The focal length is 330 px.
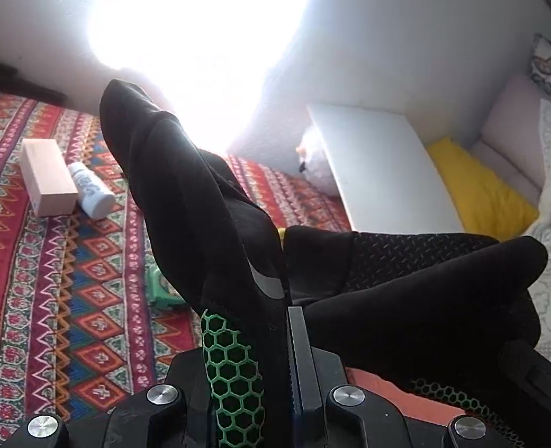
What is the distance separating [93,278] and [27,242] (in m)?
0.10

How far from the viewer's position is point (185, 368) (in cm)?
8.8

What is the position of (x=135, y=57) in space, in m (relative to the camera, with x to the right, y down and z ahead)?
(-0.313, -0.371, 0.672)

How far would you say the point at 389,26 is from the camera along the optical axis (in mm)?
782

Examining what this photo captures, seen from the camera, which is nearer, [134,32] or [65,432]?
[65,432]

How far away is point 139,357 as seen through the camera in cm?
32.5

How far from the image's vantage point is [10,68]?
1.768 feet

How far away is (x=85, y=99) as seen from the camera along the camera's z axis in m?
0.69

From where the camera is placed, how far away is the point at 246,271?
0.10 m

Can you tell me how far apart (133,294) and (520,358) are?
38.2cm

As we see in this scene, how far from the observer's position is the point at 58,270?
0.34 meters

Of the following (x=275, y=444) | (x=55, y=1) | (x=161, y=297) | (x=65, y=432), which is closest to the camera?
(x=65, y=432)

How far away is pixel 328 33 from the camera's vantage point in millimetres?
760

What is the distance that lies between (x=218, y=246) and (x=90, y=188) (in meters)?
0.40

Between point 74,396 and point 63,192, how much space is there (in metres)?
0.25

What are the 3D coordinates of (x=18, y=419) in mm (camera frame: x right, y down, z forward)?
(-219, 174, 204)

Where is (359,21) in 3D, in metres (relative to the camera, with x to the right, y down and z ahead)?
(0.219, -0.508, 0.756)

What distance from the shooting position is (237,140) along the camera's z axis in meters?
0.90

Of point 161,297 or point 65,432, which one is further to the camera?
point 161,297

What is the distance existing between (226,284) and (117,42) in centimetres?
75.4

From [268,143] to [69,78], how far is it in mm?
547

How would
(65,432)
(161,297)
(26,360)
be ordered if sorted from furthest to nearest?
(161,297), (26,360), (65,432)
